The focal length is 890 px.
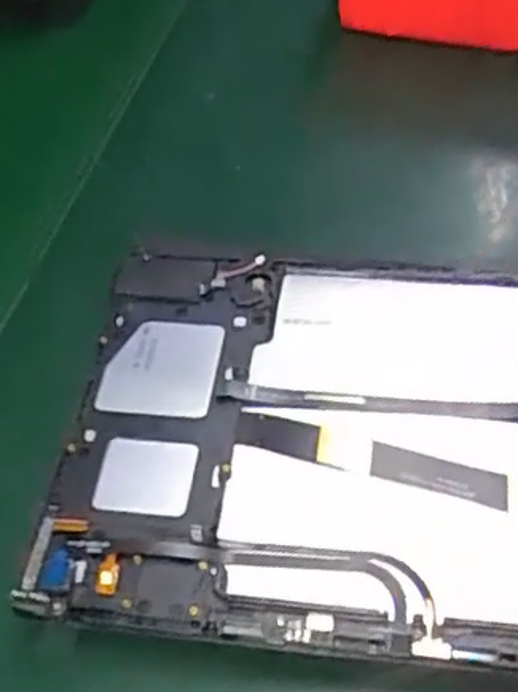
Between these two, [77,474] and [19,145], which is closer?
[77,474]

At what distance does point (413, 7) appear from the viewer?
46.1 cm

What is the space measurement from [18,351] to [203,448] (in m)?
0.12

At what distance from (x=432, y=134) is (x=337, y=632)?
0.889 ft

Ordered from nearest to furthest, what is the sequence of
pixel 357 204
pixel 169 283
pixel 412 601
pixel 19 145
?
pixel 412 601 < pixel 169 283 < pixel 357 204 < pixel 19 145

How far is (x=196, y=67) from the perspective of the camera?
1.594ft

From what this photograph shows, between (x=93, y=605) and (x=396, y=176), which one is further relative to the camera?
(x=396, y=176)

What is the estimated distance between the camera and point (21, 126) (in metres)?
0.51

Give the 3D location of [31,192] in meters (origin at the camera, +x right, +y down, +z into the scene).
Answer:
(-0.124, -0.084, 0.496)

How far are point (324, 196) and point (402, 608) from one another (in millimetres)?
225

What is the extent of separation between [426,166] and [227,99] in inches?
4.40

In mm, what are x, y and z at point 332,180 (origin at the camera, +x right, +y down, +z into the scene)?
(36, -81, 439)

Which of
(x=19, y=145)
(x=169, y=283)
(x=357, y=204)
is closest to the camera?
(x=169, y=283)

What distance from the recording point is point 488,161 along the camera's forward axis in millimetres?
440

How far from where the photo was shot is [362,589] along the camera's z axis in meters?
0.28

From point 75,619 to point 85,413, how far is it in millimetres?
76

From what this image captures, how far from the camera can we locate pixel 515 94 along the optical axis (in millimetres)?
450

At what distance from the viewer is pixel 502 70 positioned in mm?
461

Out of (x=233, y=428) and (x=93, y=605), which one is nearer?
(x=93, y=605)

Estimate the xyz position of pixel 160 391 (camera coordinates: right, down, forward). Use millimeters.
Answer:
(-37, 17, 335)

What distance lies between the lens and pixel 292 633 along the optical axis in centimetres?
27.3

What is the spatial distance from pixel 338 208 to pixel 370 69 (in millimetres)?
92

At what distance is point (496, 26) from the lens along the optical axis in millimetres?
454
